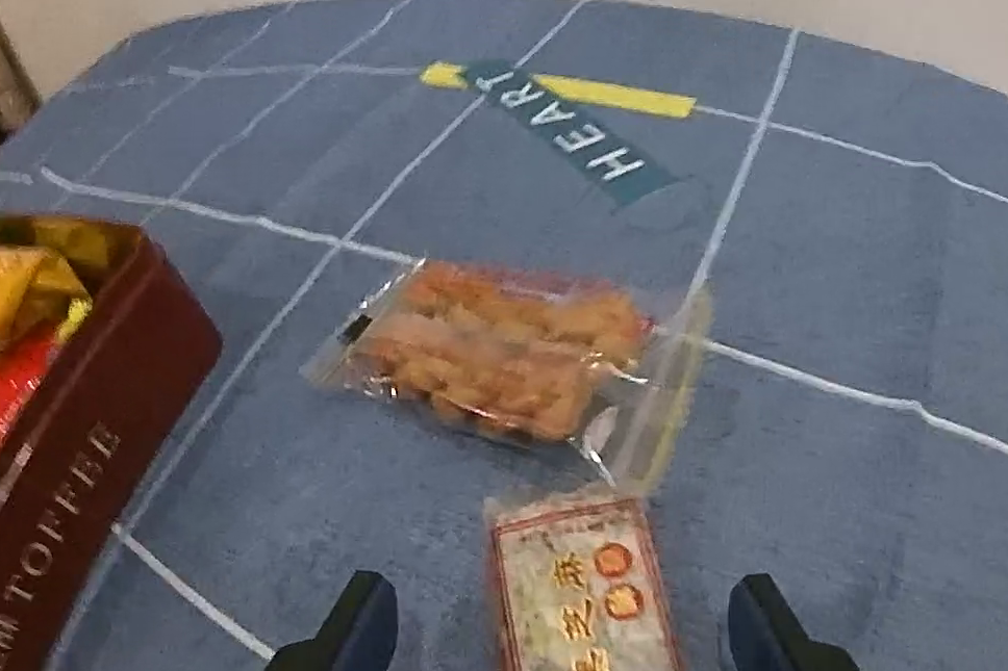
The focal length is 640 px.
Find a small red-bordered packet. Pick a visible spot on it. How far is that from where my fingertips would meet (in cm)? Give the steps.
Where the fingertips would meet: at (564, 586), depth ≈ 12.9 cm
Small red-bordered packet: at (588, 623), depth ≈ 11.4 cm
Forward = object depth − fingertip depth = 11.4 − 12.9 = -1.5 cm
Right of the fingertips ≈ 0.4 cm
Down from the fingertips ≈ 0.3 cm
Straight-line distance = √(forward² + right² + down²) = √((-1.5)² + 0.4² + 0.3²) = 1.6 cm
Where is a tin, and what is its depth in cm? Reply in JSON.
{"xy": [42, 556], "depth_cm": 13.4}
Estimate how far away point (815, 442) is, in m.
0.155
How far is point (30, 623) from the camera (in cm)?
12.9
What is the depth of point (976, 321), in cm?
17.1
